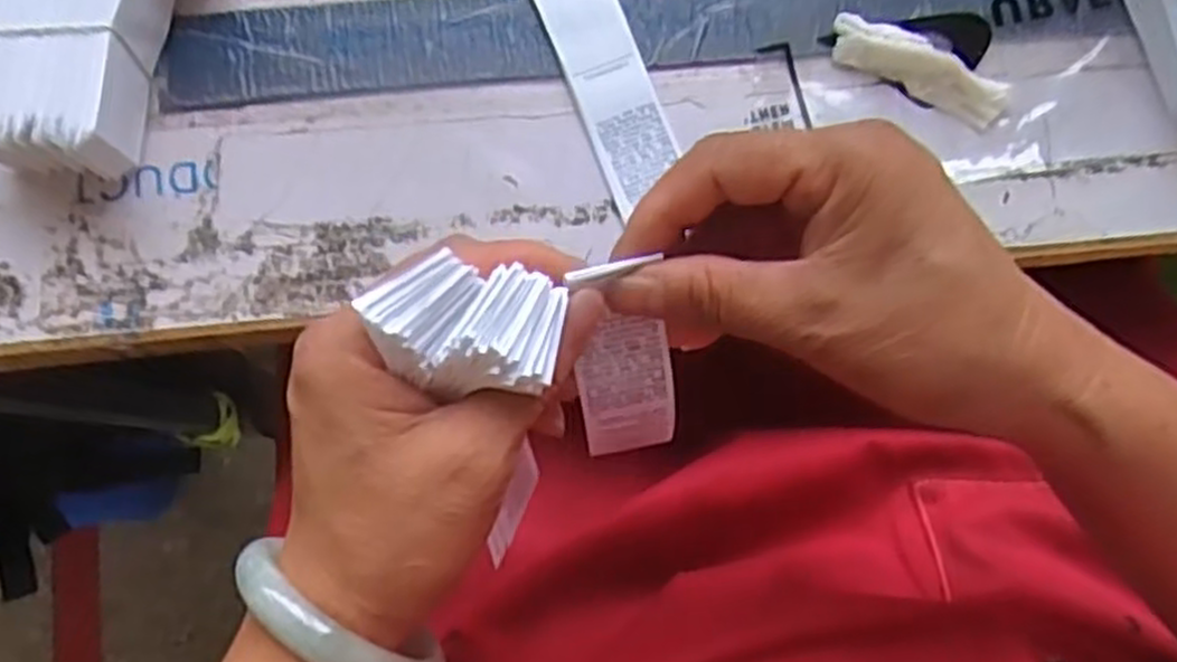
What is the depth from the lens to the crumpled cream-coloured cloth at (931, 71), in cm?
35.4
